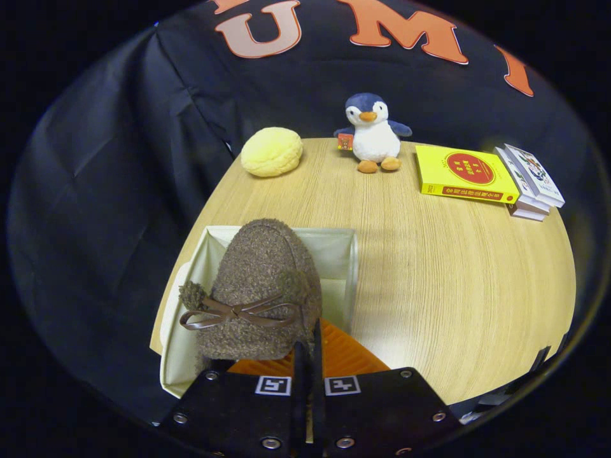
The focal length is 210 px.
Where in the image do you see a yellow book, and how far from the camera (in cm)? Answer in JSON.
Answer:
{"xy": [463, 173], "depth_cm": 37.7}

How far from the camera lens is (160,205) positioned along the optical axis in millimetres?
734

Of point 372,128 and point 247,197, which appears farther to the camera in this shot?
point 247,197

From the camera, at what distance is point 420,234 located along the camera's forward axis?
37.3cm

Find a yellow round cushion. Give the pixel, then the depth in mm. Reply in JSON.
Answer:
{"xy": [272, 151], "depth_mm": 475}

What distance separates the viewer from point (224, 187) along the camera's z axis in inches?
23.27

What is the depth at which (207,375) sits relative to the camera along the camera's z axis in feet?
0.193

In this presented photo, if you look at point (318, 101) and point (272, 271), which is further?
point (318, 101)

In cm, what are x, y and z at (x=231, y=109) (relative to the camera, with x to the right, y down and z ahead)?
(-31.7, -59.1, 71.7)

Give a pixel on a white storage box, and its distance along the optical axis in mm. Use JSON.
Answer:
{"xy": [342, 254], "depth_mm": 239}

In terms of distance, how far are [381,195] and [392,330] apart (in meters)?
0.324

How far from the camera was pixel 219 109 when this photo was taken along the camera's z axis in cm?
70.0

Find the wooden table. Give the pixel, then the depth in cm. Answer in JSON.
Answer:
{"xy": [454, 286], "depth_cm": 29.4}

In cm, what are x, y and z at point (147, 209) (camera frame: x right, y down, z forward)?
(-64.1, -9.9, 66.8)

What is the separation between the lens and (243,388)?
5.4cm

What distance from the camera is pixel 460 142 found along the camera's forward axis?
1.648 ft

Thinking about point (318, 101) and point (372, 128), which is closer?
point (372, 128)

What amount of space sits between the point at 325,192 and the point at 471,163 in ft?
1.318

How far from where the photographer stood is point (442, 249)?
0.343 m

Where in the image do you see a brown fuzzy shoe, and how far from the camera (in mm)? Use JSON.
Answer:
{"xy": [259, 286], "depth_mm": 125}

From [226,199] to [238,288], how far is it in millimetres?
490

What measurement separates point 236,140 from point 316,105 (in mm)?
443

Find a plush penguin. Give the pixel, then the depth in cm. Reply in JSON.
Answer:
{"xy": [372, 133], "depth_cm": 42.8}
